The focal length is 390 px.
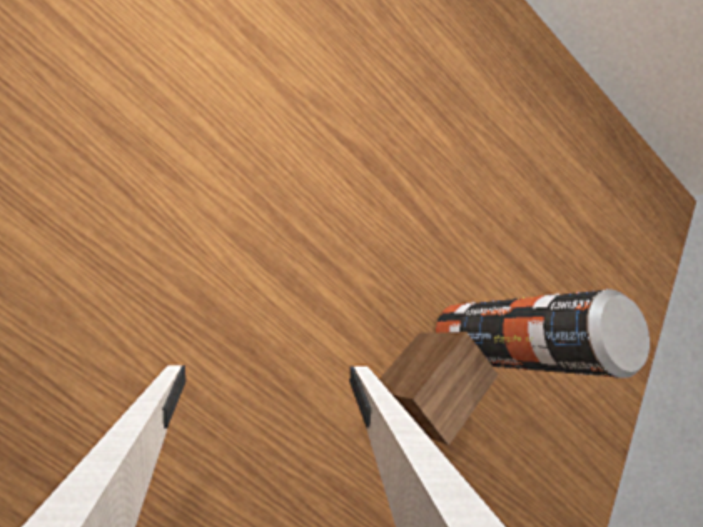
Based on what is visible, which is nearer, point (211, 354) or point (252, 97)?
point (211, 354)

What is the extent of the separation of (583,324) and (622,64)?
475 millimetres

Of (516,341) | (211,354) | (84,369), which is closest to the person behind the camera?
(84,369)

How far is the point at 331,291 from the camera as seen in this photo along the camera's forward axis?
0.321 meters

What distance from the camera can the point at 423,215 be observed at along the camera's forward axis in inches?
15.19

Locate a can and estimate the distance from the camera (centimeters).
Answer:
(556, 332), 27.3 centimeters

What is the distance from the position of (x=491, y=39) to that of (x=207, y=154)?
1.233 ft

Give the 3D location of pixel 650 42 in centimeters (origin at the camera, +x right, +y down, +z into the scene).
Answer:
(34.8, -26.7, 54.4)

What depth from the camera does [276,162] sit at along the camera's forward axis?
1.035ft

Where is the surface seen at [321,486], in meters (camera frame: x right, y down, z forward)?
(-0.025, 0.165, 0.289)

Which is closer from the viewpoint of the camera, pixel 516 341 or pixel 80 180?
pixel 80 180

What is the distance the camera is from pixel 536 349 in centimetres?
28.6

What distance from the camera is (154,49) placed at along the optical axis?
0.278m

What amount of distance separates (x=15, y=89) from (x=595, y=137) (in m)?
0.615

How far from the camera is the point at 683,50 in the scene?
538 millimetres

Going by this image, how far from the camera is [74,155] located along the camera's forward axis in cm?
23.6

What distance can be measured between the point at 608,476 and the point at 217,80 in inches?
20.97

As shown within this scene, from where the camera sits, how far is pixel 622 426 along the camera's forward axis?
18.64 inches

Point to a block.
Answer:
[440,381]
